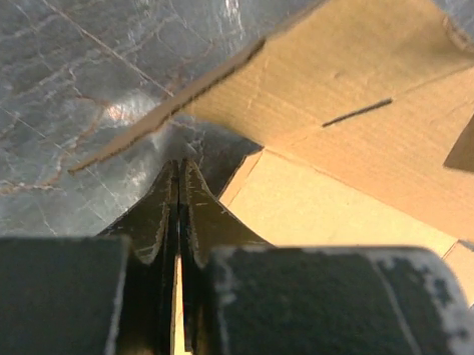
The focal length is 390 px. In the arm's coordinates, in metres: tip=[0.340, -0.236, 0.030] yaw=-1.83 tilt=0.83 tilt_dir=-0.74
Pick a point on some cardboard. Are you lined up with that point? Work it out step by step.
Cardboard: pixel (357, 97)
Going straight down, the gripper lands at: (157, 160)
Offset right in the image ≈ 0.053 m
Offset up in the image ≈ 0.029 m
Image right, in the arm's axes = (cos(yaw), sin(yaw)) = (cos(-1.83), sin(-1.83)) = (-0.256, -0.967)
Image up, in the arm's axes = (-sin(yaw), cos(yaw)) = (0.967, -0.256)
Move = offset right * image right + offset up * image up = 0.053 * (-0.256, -0.967) + 0.029 * (0.967, -0.256) = (0.014, -0.059) m
New position = tip + move = (0.340, -0.236) + (0.014, -0.059) = (0.354, -0.295) m
Distance to move = sqrt(0.014^2 + (-0.059)^2) = 0.061 m
Lined up (within 0.02 m)? 0.061 >= 0.02, so no
